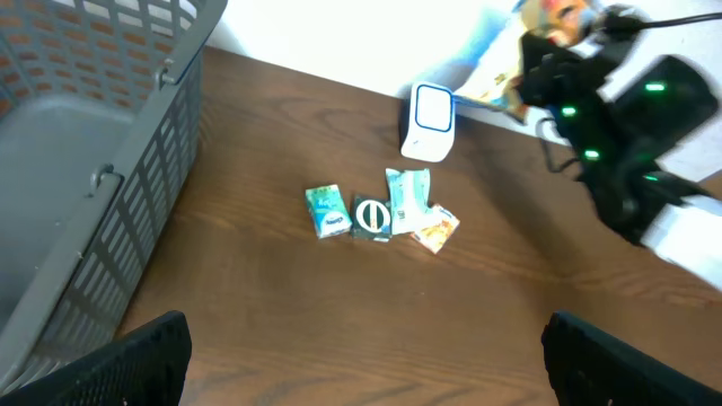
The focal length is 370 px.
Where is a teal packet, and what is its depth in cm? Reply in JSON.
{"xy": [324, 201], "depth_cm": 55.7}
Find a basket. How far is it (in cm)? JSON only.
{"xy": [102, 61], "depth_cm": 47.1}
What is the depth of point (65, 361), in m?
0.282
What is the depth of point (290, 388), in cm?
45.2
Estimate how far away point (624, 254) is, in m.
0.736
